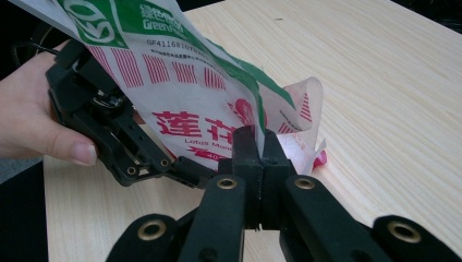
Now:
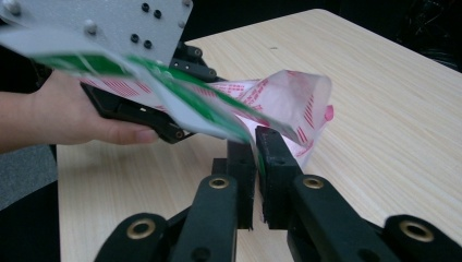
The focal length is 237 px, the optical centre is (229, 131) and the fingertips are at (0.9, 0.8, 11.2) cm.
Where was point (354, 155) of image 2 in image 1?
[367, 142]
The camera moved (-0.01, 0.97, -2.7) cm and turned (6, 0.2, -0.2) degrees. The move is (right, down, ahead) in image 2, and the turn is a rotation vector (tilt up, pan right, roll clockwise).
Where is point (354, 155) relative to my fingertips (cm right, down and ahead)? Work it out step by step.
Match in image 1: (367, 142)
Lens distortion: small
With the camera's turn undone = (367, 142) rotated by (-6, -0.2, 0.2) degrees = (367, 168)
Shift in x = 367 - 354 = 13 px
Pixels from centre = 367 - 229 = 138 px
Depth = (focal length * move right - pixels from centre * move ahead) / shift = (237 * (-0.01) - 138 * (-2.7)) / 13 = (-2.37 - (-372.6)) / 13 = 370.23 / 13 = 28.5 cm
Right of the camera = (x - centre x) * depth / focal length = (354 - 229) * 28.5 / 237 = 15.0 cm
Down from the camera = (y - centre y) * depth / focal length = (155 - 131) * 28.5 / 237 = 2.9 cm
From the fingertips = (right, down, depth) - fingertips = (15.0, 2.9, 28.5) - (0.9, 0.8, 11.2) = (14.1, 2.1, 17.3) cm
Would closing now pinch that exact spot? no
